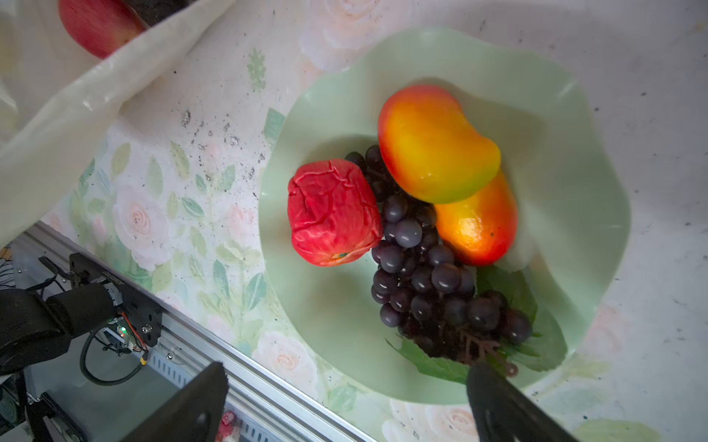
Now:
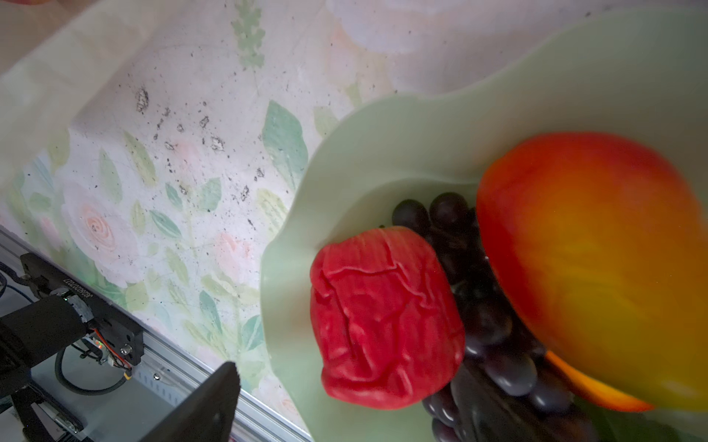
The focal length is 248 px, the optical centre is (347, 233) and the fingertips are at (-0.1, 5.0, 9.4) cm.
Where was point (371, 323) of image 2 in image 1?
[317, 195]
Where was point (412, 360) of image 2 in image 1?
[337, 210]
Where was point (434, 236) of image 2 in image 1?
[370, 175]
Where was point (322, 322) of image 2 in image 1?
[292, 205]
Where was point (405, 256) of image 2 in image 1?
[339, 165]
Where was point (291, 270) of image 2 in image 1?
[278, 202]
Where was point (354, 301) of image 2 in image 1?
[308, 187]
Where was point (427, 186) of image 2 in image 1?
[362, 142]
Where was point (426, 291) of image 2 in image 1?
[348, 179]
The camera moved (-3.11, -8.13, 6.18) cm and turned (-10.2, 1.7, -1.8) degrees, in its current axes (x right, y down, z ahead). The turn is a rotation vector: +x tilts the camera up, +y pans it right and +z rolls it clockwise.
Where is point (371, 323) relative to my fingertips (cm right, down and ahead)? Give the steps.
In image 1: (317, 195)
Lens distortion: small
Corrected for the turn = (317, 195) rotated by (10.2, -1.7, 1.8) degrees = (310, 147)
Disparity in y = 147 − 323 = -176 px
Pixels from centre = 147 − 233 = -86 px
Depth = (focal length × move down − pixels from centre × move ahead) ÷ disparity = (248 × (-8.13) − (-86) × 6.18) ÷ (-176) = (-2016.24 − (-531.48)) ÷ (-176) = -1484.76 ÷ (-176) = 8.4 cm
Right of the camera ≈ 0.8 cm
Down from the camera ≈ 2.8 cm
From the fingertips = (right, down, depth) − fingertips = (0.8, 2.8, 8.4) − (-0.1, 5.0, 9.4) = (0.9, -2.2, -1.0) cm
Between the fingers? no
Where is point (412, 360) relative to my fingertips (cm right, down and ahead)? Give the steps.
In image 1: (337, 210)
Lens distortion: small
Corrected for the turn = (337, 210) rotated by (10.2, -1.7, 1.8) degrees = (331, 164)
Disparity in y = 164 − 360 = -196 px
Pixels from centre = 164 − 233 = -69 px
Depth = (focal length × move down − pixels from centre × move ahead) ÷ disparity = (248 × (-8.13) − (-69) × 6.18) ÷ (-196) = (-2016.24 − (-426.42)) ÷ (-196) = -1589.82 ÷ (-196) = 8.1 cm
Right of the camera ≈ 2.1 cm
Down from the camera ≈ 3.9 cm
From the fingertips = (right, down, depth) − fingertips = (2.1, 3.9, 8.1) − (-0.1, 5.0, 9.4) = (2.2, -1.1, -1.3) cm
Between the fingers? maybe
